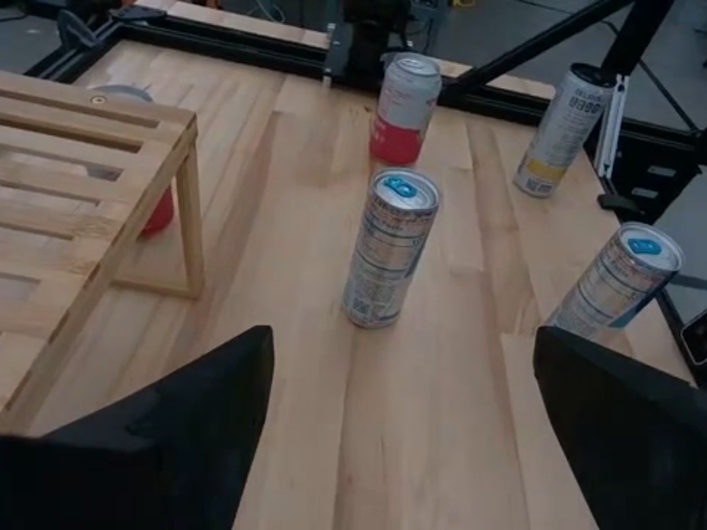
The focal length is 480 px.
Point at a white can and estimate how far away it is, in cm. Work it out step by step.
Pixel: (638, 262)
Edges: (590, 265), (640, 309)
Apparent span = √((640 - 590)² + (309 - 265)²) = 67 px
Physical span ≈ 4.9 cm
Depth = focal length · physical span / apparent span = 480 · 4.9 / 67 = 35.1 cm
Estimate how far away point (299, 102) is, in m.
0.679
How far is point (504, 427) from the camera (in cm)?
38.3
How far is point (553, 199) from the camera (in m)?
0.634
